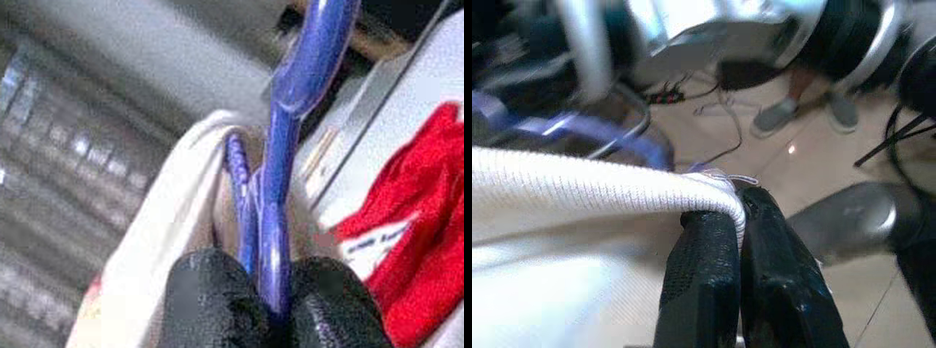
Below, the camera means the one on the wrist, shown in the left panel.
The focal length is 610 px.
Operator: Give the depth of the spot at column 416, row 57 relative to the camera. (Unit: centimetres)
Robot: The depth is 107.0 cm.
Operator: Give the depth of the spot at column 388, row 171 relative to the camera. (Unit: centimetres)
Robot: The depth is 71.5 cm.
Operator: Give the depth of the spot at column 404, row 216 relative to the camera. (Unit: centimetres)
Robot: The depth is 59.0 cm.
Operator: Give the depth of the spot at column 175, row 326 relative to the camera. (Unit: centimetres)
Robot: The depth is 7.0 cm.
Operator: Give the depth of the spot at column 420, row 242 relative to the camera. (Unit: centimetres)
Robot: The depth is 50.7 cm.
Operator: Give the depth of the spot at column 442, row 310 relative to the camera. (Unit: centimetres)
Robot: The depth is 45.2 cm.
